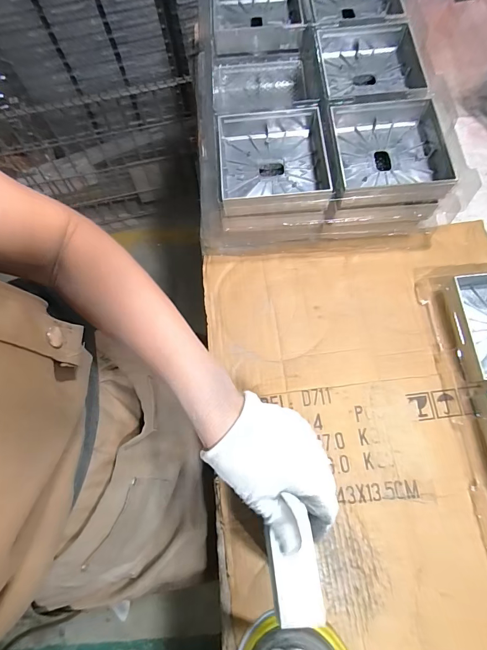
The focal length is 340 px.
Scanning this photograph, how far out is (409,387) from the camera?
0.44 metres

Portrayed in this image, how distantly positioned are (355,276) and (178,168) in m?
0.86

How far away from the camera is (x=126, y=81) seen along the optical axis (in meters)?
1.08

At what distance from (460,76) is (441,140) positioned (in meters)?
0.30

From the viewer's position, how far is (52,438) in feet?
0.69

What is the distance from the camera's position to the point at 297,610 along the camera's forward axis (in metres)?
0.26

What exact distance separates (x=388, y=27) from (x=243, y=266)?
42.8 centimetres

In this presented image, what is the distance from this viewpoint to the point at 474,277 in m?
0.47

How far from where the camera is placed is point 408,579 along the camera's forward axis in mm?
378

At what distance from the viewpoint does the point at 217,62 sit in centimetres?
54.3

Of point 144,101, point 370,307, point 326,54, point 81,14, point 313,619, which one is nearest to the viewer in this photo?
point 313,619

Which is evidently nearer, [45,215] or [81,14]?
[45,215]

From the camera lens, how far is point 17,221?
25.4 centimetres

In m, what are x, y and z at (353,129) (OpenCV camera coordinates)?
(0.157, -0.279, 0.487)

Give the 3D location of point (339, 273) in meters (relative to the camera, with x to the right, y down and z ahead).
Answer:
(0.141, -0.075, 0.501)

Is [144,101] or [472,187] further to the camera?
[144,101]

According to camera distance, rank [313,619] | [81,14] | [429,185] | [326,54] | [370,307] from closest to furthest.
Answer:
1. [313,619]
2. [429,185]
3. [370,307]
4. [326,54]
5. [81,14]

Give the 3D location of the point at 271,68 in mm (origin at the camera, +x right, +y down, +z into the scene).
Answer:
(45, -412, 550)

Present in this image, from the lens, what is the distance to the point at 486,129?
601 millimetres

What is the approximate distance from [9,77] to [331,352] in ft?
4.18

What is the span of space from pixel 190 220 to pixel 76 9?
2.072ft

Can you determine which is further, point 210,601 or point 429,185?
point 210,601

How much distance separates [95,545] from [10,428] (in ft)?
0.70
